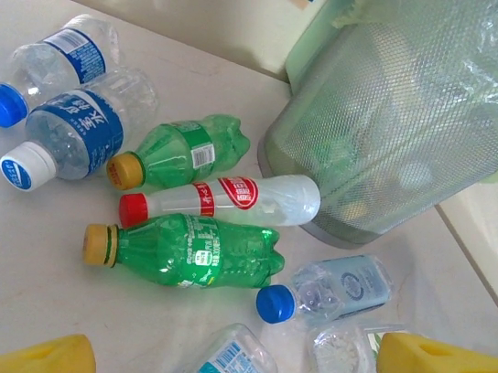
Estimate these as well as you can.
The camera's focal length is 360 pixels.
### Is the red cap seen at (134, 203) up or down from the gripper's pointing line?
down

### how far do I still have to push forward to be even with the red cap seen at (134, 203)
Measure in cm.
20.2

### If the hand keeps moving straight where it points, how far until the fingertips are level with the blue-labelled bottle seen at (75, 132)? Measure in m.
0.196

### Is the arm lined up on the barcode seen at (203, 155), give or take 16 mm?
no

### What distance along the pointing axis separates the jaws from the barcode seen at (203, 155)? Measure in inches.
10.2

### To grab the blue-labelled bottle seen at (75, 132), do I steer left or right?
left

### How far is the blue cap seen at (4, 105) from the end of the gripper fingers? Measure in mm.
283

